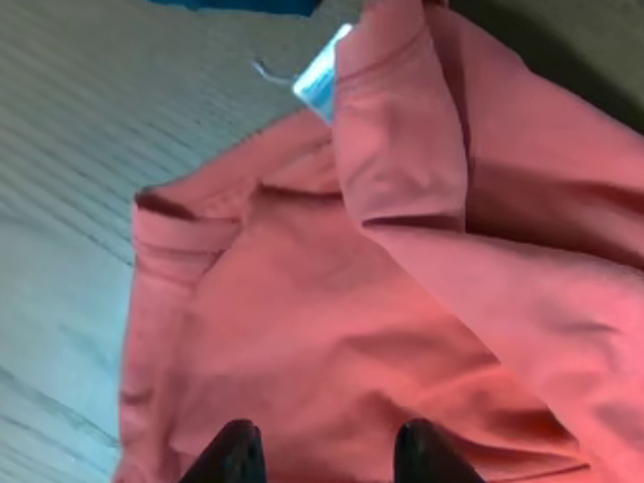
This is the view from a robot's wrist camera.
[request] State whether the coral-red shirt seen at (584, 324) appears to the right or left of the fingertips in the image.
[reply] right
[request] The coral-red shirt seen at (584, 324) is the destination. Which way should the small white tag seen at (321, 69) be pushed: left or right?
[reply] right
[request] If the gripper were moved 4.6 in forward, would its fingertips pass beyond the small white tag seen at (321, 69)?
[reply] no
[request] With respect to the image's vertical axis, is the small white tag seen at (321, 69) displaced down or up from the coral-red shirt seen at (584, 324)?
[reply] up
